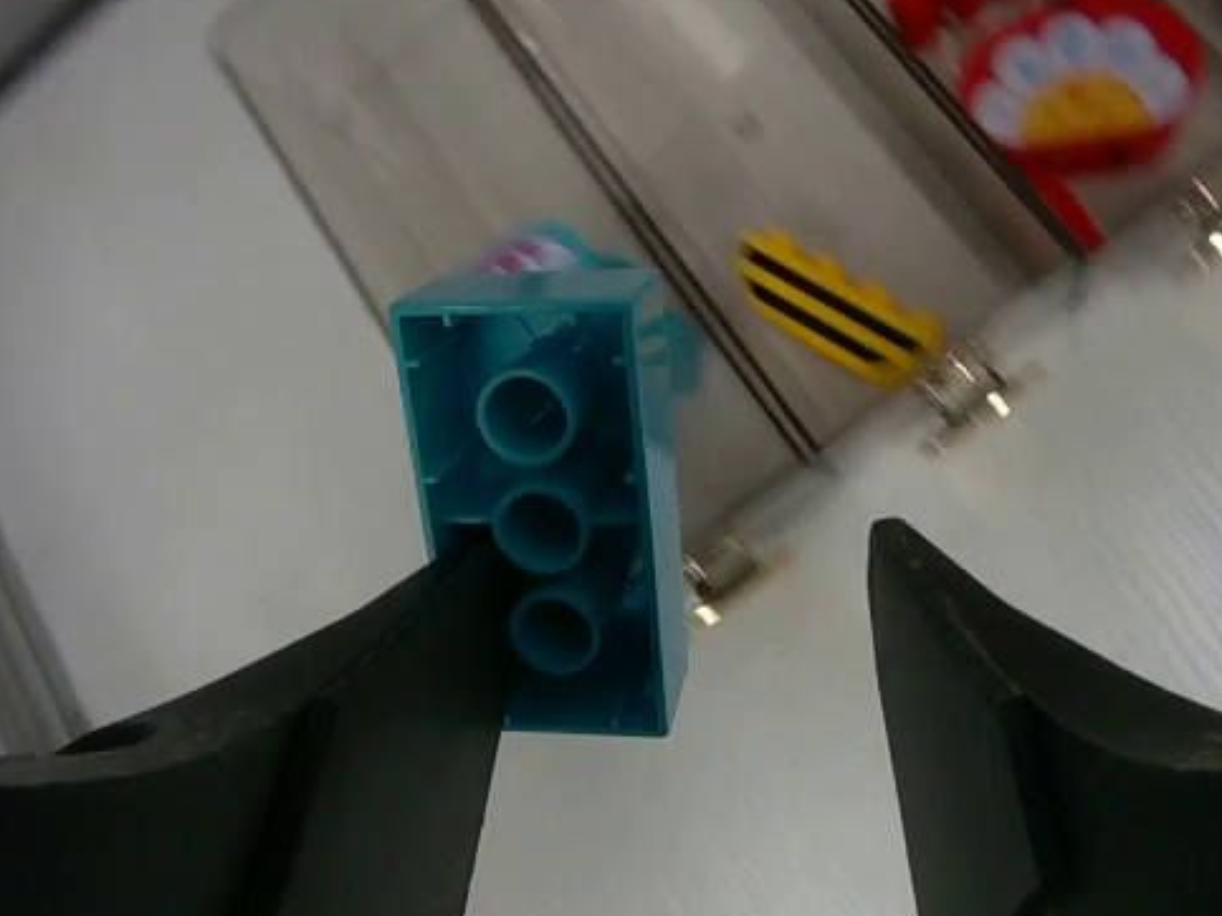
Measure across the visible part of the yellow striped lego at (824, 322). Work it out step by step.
Physical span ≈ 2.3 cm
Edges: (810, 348), (852, 276)
Span in the image = sqrt((852 - 810)^2 + (348 - 276)^2) = 83 px
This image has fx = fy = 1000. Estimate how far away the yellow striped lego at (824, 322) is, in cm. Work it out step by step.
Depth = focal length * physical span / span in the image = 1000 * 2.3 / 83 = 27.7 cm
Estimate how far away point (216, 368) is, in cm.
36.7
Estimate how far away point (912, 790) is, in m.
0.118
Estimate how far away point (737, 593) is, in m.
0.264
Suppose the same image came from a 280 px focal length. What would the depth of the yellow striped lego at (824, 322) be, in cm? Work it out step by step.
Depth = focal length * physical span / span in the image = 280 * 2.3 / 83 = 7.8 cm
